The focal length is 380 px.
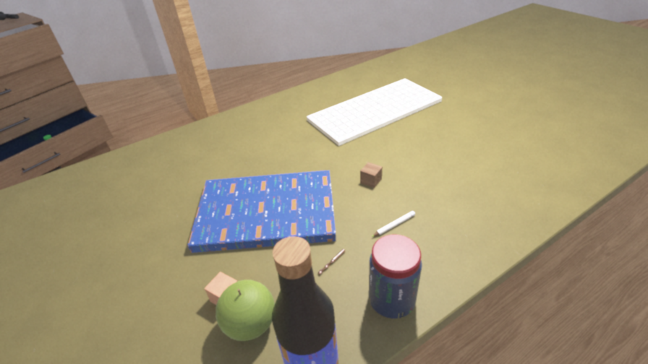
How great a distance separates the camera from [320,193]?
673mm

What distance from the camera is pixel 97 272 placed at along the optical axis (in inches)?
23.31

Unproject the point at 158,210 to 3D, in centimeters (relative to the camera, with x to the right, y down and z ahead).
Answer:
(-29.9, 5.2, 69.1)

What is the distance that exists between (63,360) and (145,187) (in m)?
0.337

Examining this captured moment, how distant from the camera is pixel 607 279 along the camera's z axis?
4.496 feet

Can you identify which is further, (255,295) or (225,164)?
(225,164)

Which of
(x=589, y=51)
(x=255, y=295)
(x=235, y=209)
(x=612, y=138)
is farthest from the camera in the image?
(x=589, y=51)

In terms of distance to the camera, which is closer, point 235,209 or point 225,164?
point 235,209

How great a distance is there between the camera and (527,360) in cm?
117.7

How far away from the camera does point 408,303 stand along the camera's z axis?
1.580 feet

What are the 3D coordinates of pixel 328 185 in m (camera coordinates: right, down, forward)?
(0.008, 0.007, 0.686)

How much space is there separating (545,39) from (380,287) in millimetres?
1089

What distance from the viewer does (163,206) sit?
69.8cm

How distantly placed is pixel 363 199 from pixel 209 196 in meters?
0.275

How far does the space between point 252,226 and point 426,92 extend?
1.832ft

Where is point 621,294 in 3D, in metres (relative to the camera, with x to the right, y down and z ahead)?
(1.032, 0.390, 1.324)

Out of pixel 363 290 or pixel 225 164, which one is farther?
pixel 225 164

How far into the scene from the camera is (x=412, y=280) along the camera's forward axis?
1.476ft

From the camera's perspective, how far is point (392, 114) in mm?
862

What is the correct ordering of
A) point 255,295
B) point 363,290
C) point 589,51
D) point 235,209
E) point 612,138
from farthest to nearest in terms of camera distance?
point 589,51 > point 612,138 > point 235,209 > point 363,290 > point 255,295

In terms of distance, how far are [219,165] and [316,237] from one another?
0.296m

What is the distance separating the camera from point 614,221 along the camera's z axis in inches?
61.98

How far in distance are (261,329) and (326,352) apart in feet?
0.411
